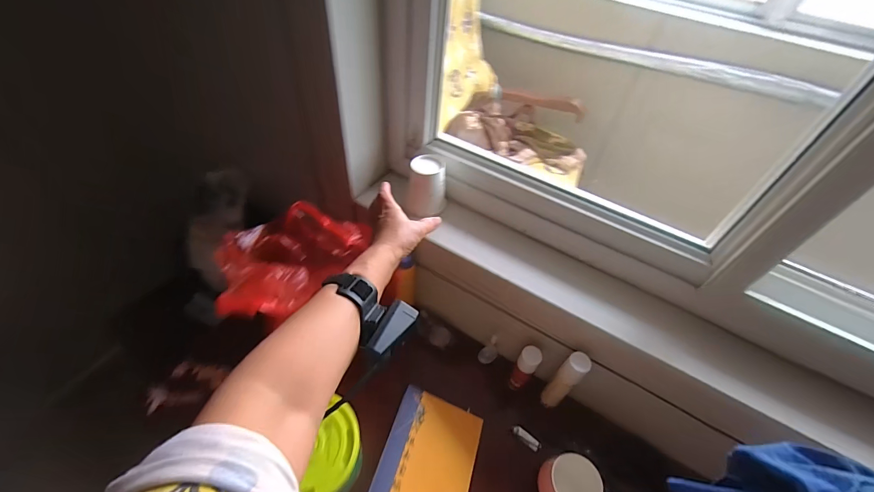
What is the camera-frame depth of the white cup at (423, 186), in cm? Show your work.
Opposite edges: (425, 154), (425, 217)
Physical span parallel to the image plane: about 11.0 cm
Span in the image = 217 - 154 = 63 px
Focal length: about 370 px
Distance = focal length * physical span / span in the image = 370 * 11.0 / 63 = 64.6 cm
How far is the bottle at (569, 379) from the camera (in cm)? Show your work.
Opposite edges: (587, 355), (542, 404)
Physical span parallel to the image plane: about 10.7 cm
Span in the image = sqrt((587 - 542)^2 + (404 - 355)^2) = 67 px
Distance = focal length * physical span / span in the image = 370 * 10.7 / 67 = 59.1 cm
